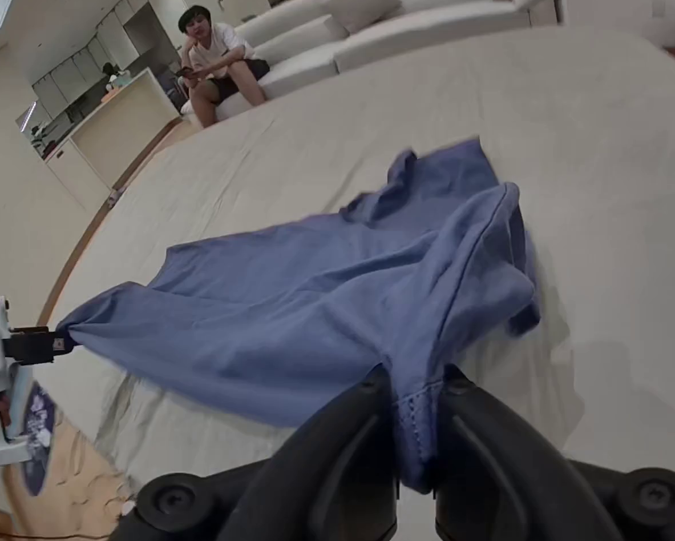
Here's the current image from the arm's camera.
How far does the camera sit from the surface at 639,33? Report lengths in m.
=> 0.840 m
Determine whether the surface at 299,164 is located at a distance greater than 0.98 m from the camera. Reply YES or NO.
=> NO
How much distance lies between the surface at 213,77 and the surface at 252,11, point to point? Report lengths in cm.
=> 449.6 cm
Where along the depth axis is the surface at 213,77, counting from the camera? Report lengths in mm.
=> 2040 mm
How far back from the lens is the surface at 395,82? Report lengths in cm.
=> 70.5 cm
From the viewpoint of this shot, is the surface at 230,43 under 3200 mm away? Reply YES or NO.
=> YES
